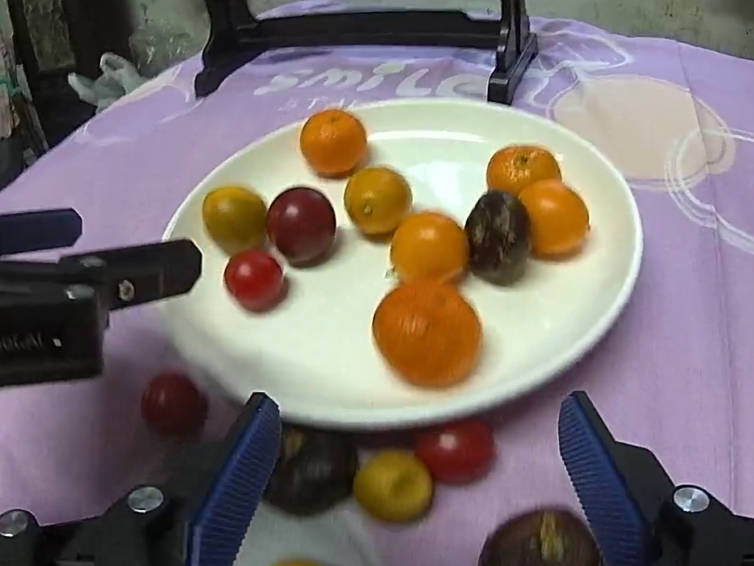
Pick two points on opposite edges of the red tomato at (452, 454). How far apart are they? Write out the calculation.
Physical size ≈ 2.7 cm
Opposite edges: (422, 462), (494, 444)
Apparent size = √((494 - 422)² + (462 - 444)²) = 74 px
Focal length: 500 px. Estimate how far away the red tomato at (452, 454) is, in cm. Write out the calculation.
Depth = focal length · physical size / apparent size = 500 · 2.7 / 74 = 18.2 cm
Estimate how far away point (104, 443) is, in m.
0.199
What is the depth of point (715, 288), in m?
0.230
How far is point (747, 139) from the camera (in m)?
0.319
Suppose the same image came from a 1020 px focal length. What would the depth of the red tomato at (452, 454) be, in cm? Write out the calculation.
Depth = focal length · physical size / apparent size = 1020 · 2.7 / 74 = 37.2 cm
